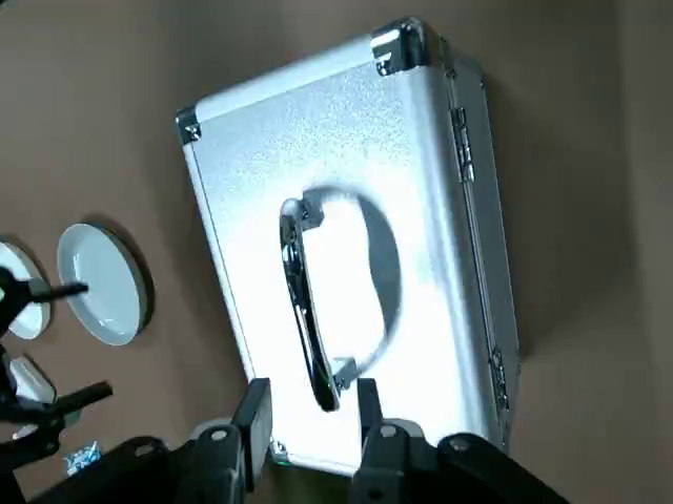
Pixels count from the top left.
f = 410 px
Where in the image can you see the medical kit? -> (348, 273)
What's the z-distance of the point at (636, 33) from the camera? Use a full sentence. -> In camera coordinates, the point at (636, 33) has a depth of 10.0 inches.
Which is closer: the point at (548, 28), the point at (563, 374)? Use a full sentence. -> For the point at (548, 28) versus the point at (563, 374), closer to the camera is the point at (548, 28).
Find a handle and give the pixel. -> (311, 315)
